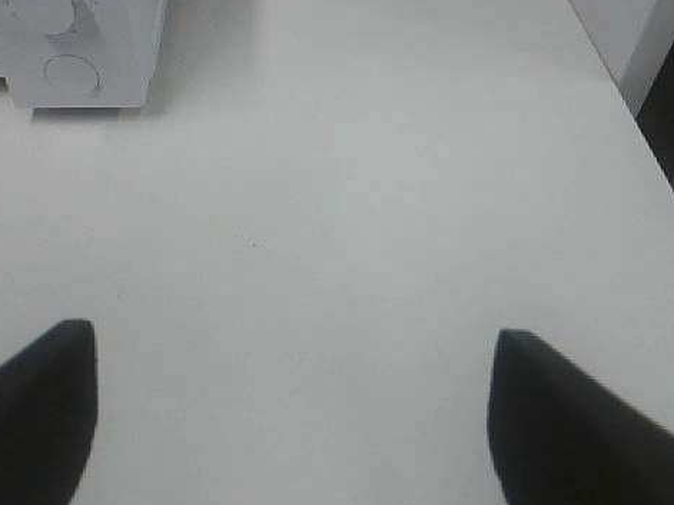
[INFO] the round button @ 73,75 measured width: 3 cm.
